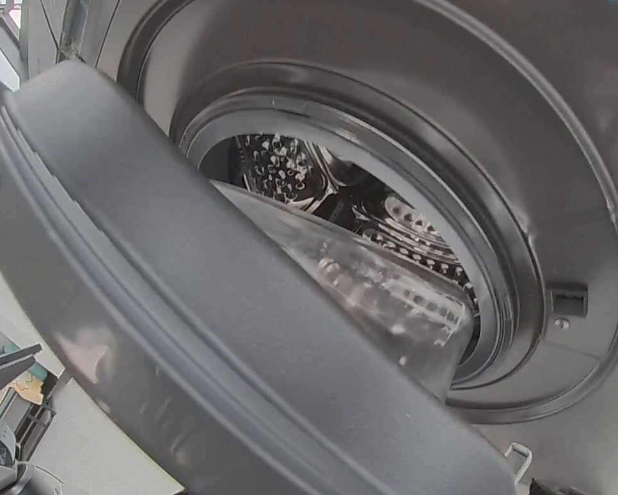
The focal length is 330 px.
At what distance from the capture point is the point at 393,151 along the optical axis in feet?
0.51

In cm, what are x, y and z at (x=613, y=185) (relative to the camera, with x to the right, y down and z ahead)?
(10.6, -2.8, 9.1)

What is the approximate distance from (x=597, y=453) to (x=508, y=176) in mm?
293

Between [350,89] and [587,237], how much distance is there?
0.12m

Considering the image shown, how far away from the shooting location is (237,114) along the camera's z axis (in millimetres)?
199

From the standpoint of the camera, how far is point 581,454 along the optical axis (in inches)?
8.42

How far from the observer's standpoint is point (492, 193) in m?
0.14

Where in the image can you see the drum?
[313,189]

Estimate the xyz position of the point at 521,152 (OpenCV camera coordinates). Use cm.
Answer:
(7.9, -4.0, 11.3)

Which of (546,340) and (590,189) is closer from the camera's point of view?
(590,189)

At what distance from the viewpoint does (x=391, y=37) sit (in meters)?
0.12

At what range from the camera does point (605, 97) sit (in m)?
0.08

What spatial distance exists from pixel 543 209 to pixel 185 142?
0.793 ft

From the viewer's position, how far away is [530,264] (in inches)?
5.71

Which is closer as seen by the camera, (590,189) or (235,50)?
(590,189)

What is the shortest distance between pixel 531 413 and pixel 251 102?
1.039 ft

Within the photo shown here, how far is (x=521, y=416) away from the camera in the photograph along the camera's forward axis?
0.780 feet

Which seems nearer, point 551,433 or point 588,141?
point 588,141
